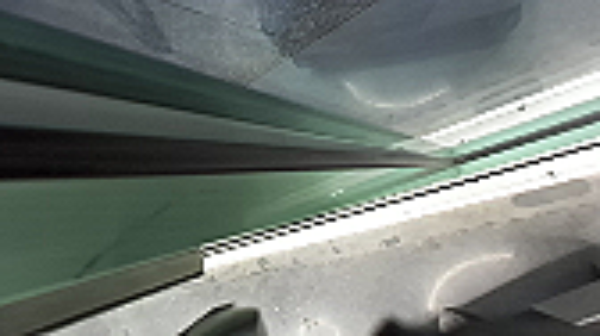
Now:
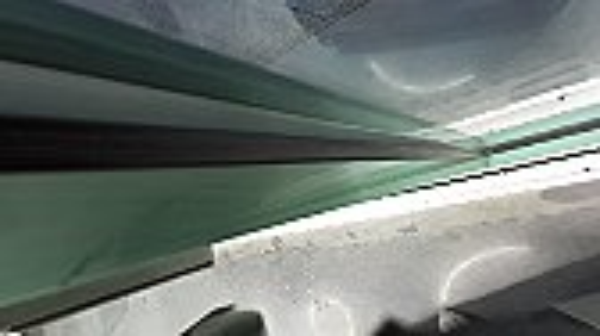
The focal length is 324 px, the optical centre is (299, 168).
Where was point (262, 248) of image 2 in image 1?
[248, 269]
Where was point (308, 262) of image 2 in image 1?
[295, 281]
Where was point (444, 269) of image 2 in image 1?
[429, 279]
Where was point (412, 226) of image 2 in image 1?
[394, 238]
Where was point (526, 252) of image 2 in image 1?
[503, 256]
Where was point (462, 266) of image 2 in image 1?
[445, 274]
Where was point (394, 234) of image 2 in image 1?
[377, 247]
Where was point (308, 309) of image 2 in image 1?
[298, 328]
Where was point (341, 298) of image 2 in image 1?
[330, 315]
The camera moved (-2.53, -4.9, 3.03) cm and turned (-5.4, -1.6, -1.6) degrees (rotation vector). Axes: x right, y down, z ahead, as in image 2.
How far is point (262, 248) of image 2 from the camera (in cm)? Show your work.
Same point in image 1: (248, 269)
Lens distortion: small
Corrected for the turn = (248, 269) rotated by (5.4, 1.6, 1.6) degrees = (256, 235)
Shift in y = 235 − 248 = -13 px
Pixels from centre = 235 − 168 = 67 px
Depth = (focal length × move down − pixels from centre × move ahead) / shift = (324 × (-4.9) − 67 × 3.03) / (-13) = (-1587.6 − 203.01) / (-13) = -1790.61 / (-13) = 137.7 cm
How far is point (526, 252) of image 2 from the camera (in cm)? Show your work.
Same point in image 1: (503, 256)
Lens distortion: small
Corrected for the turn = (503, 256) rotated by (5.4, 1.6, 1.6) degrees = (509, 231)
Shift in y = 231 − 252 = -21 px
Pixels from centre = 231 − 168 = 63 px
Depth = (focal length × move down − pixels from centre × move ahead) / shift = (324 × (-4.9) − 63 × 3.03) / (-21) = (-1587.6 − 190.89) / (-21) = -1778.49 / (-21) = 84.7 cm
